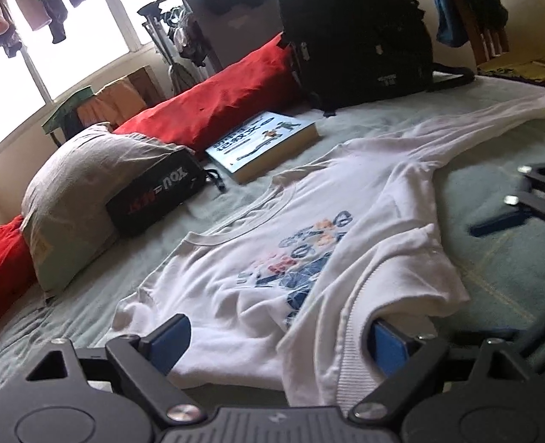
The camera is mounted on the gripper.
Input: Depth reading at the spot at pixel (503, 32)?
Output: 99.3cm
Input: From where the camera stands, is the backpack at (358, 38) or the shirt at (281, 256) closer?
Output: the shirt
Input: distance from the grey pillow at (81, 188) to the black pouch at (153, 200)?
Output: 18.5cm
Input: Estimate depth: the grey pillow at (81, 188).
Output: 59.4cm
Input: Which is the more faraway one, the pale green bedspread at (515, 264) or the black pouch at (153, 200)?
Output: the black pouch
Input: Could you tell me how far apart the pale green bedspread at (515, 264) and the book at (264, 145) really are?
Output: 47.8cm
